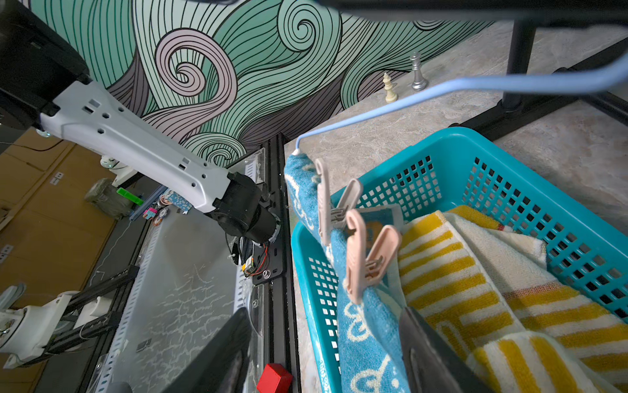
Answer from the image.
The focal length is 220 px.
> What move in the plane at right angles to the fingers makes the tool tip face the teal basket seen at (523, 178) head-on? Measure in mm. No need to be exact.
Roughly 197 millimeters right and 5 millimeters up.
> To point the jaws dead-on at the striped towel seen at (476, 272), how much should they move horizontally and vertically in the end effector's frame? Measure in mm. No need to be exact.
Move 142 millimeters right and 62 millimeters down.
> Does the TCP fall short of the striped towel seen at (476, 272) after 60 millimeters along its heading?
yep
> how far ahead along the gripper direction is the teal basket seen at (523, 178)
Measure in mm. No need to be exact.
138 millimeters more.
